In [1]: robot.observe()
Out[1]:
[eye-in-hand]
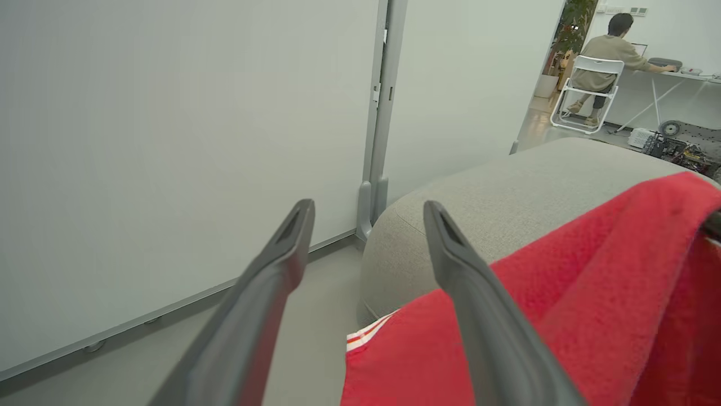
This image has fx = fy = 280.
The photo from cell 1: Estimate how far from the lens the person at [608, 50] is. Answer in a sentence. The distance between the lens and the person at [608, 50] is 259.9 centimeters.
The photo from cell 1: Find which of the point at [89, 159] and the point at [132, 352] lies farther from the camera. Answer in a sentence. Looking at the point at [89, 159] and the point at [132, 352], the one further back is the point at [132, 352].
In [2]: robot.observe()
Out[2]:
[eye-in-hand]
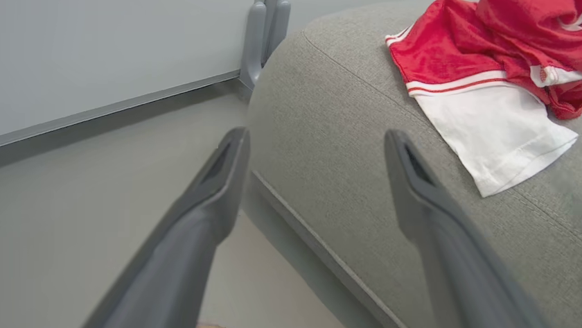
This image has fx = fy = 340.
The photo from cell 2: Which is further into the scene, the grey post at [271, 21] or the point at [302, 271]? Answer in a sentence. Of the grey post at [271, 21] and the point at [302, 271], the one farther from the camera is the grey post at [271, 21].
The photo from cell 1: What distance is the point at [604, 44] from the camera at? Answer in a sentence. The range from the camera to the point at [604, 44] is 261.7 centimeters.
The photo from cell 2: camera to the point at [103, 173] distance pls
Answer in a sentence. The depth of the point at [103, 173] is 58.5 centimeters.
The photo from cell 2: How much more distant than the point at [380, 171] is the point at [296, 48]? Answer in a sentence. The difference in camera distance, the point at [296, 48] minus the point at [380, 171], is 6.1 centimeters.
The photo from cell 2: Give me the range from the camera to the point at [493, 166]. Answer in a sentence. From the lens, the point at [493, 166] is about 29.4 centimeters away.
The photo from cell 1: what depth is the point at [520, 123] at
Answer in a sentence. The range from the camera to the point at [520, 123] is 135.4 centimeters.
